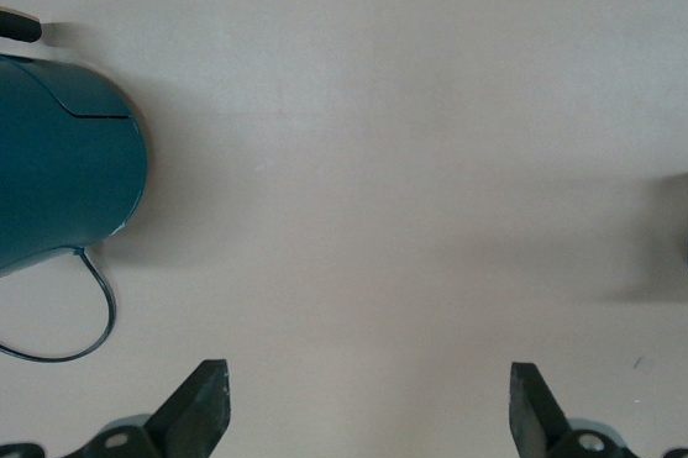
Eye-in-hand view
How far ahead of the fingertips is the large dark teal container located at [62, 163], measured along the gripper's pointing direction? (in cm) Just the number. 29.4
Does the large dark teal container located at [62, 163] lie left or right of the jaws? left
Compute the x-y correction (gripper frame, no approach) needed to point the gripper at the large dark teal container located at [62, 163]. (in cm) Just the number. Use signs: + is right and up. [-31.0, 8.3]
